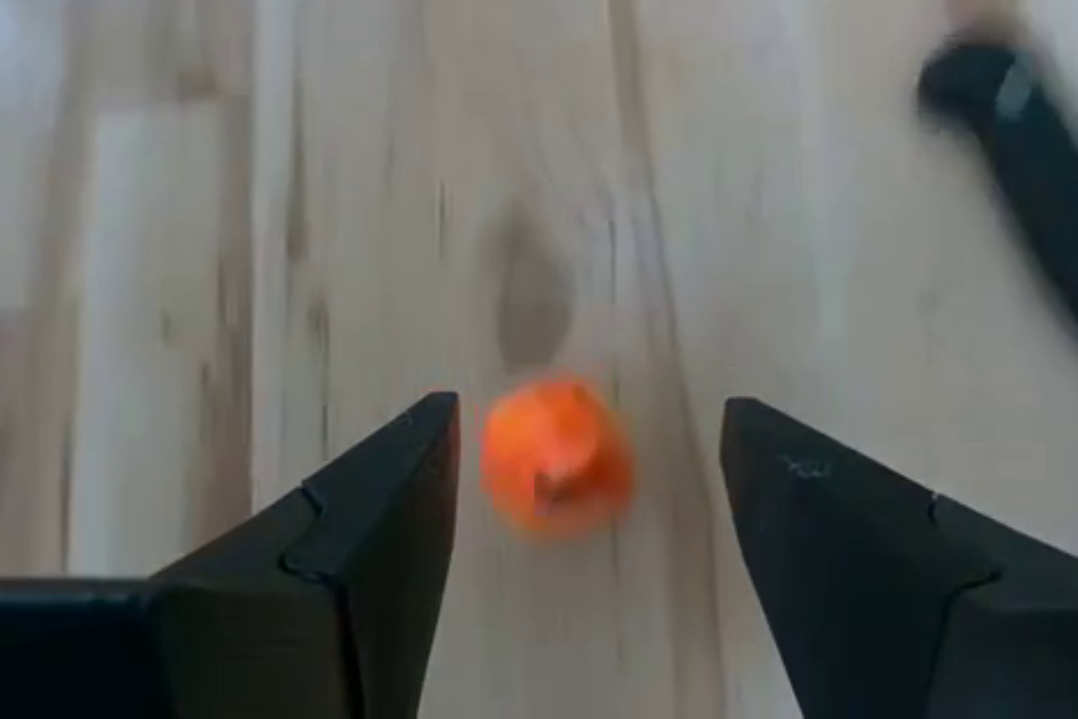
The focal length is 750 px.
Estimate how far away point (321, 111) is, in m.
0.18
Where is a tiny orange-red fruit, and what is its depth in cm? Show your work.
Position in the image: (553, 452)
Edges: (557, 381), (557, 535)
Apparent span = 535 - 381 = 154 px
Real span ≈ 2.8 cm
Depth = focal length * real span / apparent span = 750 * 2.8 / 154 = 13.6 cm
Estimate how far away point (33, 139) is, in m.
0.19
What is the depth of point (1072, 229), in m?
0.14
